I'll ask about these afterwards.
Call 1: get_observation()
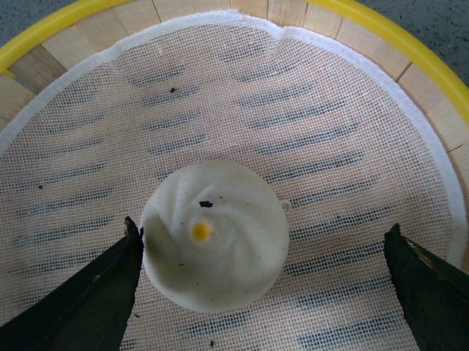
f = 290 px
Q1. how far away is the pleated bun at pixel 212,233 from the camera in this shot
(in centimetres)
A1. 9.0 cm

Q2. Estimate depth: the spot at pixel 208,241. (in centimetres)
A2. 9.0 cm

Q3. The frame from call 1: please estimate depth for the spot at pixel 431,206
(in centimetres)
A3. 11.4 cm

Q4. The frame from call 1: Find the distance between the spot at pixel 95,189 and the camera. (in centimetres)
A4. 13.6 cm

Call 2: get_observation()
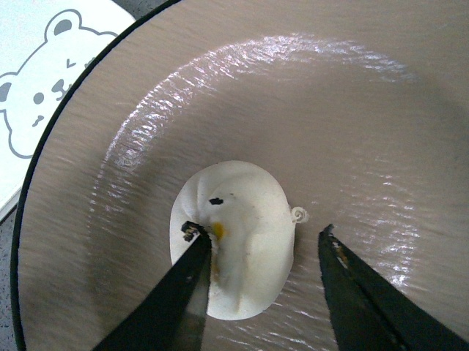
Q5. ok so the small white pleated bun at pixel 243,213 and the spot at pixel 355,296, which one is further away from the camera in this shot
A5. the small white pleated bun at pixel 243,213

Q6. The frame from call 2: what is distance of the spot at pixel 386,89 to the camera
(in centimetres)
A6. 11.8 cm

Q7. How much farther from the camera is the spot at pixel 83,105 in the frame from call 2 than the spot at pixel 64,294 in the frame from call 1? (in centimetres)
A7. 7.2 cm

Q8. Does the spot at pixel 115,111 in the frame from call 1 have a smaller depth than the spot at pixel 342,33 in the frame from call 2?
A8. no

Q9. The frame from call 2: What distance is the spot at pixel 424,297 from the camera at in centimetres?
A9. 9.8 cm

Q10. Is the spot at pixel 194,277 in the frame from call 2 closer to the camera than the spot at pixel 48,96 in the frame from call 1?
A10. yes

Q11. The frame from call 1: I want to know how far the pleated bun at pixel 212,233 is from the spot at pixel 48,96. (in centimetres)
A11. 11.0 cm

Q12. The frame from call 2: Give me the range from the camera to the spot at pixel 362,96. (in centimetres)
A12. 12.2 cm

